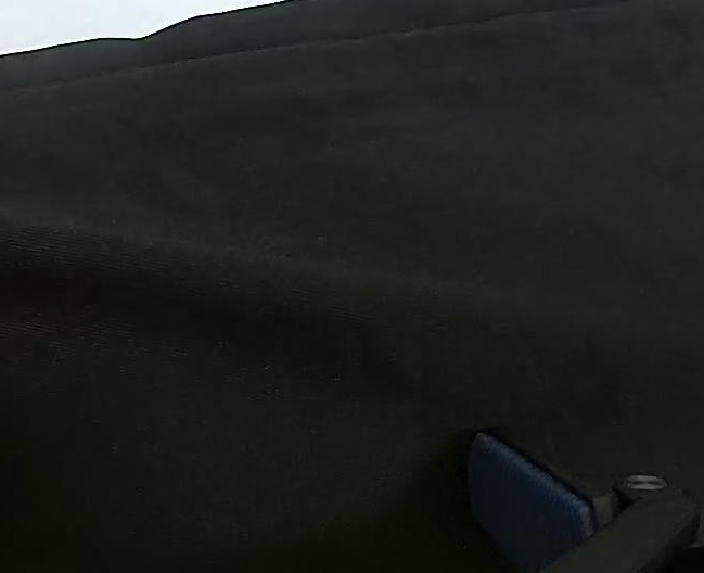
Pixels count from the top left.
What distance is the spot at (568, 390) from the camera at (meters)? Return JSON.
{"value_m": 0.161}
From the camera's point of view, is the spot at (362, 40) more than 0.3 meters away? Return JSON.
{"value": false}
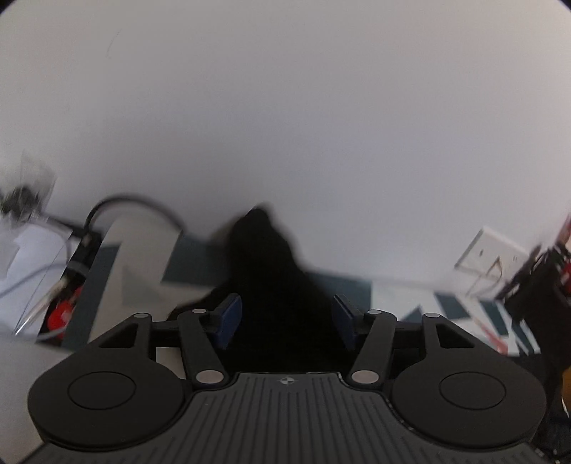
What distance is the spot at (216, 71) from the camera at (meters)? Return JSON.
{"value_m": 0.244}
From the camera's point of view, is the spot at (191, 76) more than 0.4 meters away? Return JSON.
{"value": false}
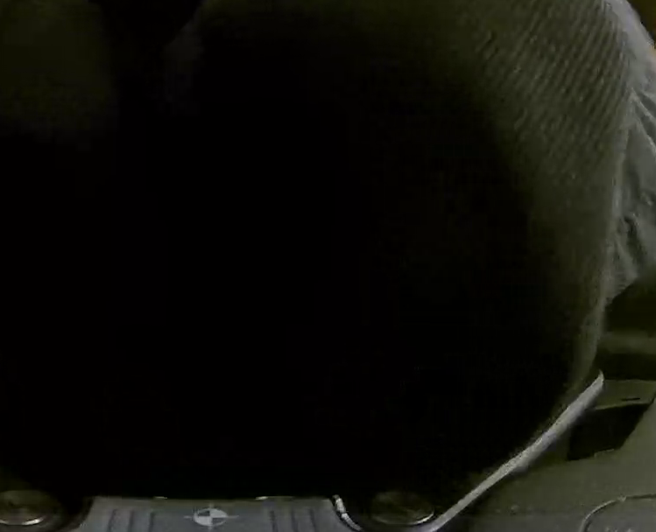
What distance is the spot at (6, 485) from the camera at (meters)? Return JSON.
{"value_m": 0.064}
From the camera's point of view, is the spot at (644, 442) more than 0.04 meters away? Return JSON.
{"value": true}
